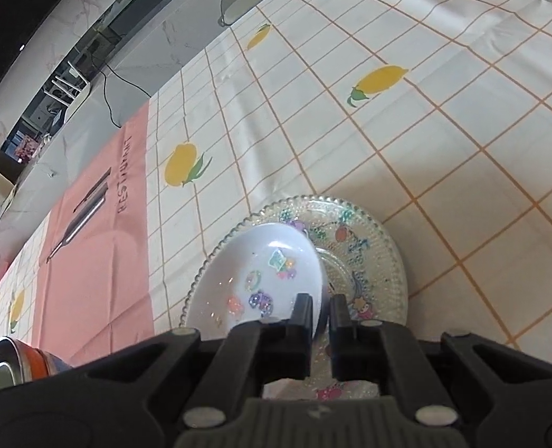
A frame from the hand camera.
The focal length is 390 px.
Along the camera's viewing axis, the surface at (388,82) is 261 millimetres out.
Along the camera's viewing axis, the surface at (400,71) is 259 millimetres out.
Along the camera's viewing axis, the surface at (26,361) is 222 millimetres out.
